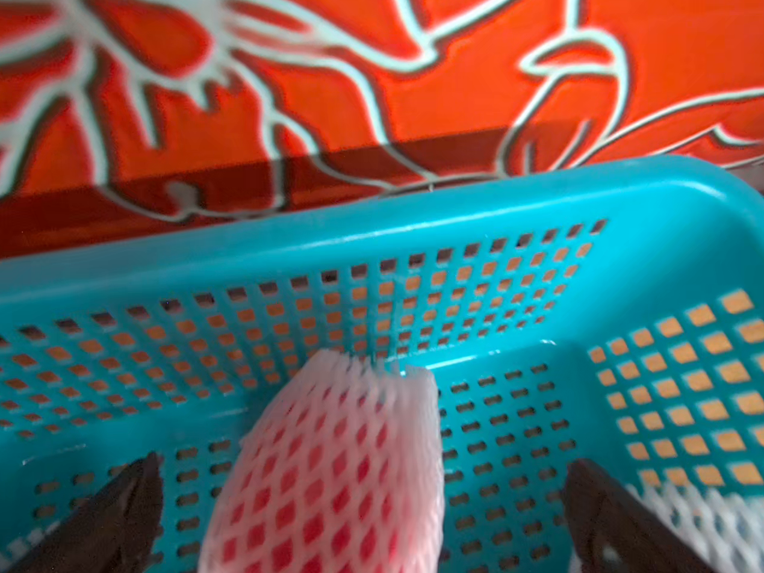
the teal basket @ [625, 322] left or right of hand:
right
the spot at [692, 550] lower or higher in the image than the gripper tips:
lower
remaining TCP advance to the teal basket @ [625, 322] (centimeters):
9.1
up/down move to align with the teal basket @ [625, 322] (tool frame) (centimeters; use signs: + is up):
-2.5
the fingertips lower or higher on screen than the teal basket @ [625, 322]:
lower
